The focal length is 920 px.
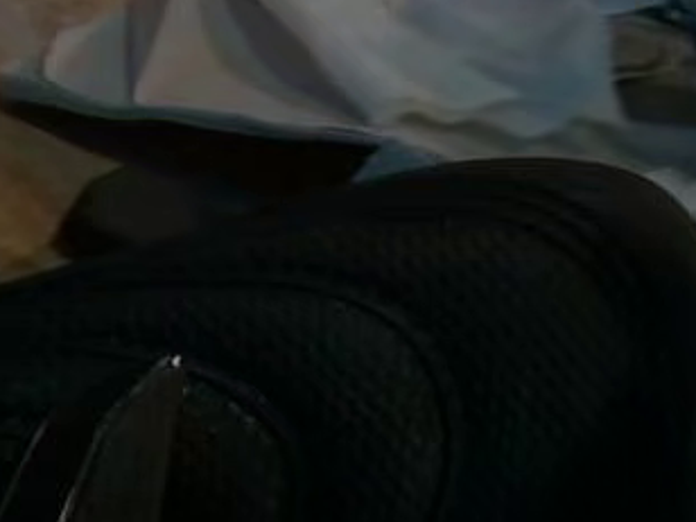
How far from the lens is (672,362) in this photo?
10.7 centimetres

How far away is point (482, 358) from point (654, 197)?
32 mm

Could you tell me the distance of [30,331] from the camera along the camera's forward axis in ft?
0.37

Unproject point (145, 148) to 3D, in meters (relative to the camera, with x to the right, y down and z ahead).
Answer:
(-0.038, -0.022, 0.176)

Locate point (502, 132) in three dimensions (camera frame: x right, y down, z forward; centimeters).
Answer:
(3.2, -2.6, 18.7)

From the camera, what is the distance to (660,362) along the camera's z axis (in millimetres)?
107

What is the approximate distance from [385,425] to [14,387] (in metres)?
0.04

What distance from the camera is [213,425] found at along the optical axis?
106 millimetres

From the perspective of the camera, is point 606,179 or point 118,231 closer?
point 606,179

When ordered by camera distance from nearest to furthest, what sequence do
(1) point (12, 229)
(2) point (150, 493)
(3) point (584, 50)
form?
(2) point (150, 493)
(1) point (12, 229)
(3) point (584, 50)

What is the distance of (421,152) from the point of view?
0.569ft

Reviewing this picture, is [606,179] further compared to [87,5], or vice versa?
[87,5]

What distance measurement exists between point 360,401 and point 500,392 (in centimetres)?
1.6

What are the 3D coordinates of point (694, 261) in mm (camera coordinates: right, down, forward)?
(44, 0, 115)

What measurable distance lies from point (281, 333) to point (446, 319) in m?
0.02

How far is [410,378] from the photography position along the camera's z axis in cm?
10.6

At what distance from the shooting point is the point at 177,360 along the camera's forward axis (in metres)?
0.11

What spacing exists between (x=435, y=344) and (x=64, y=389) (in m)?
0.04

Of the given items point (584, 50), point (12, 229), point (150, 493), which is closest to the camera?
point (150, 493)

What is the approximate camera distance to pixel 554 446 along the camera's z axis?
104 millimetres

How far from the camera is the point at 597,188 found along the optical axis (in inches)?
4.47

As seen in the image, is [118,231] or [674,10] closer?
[118,231]
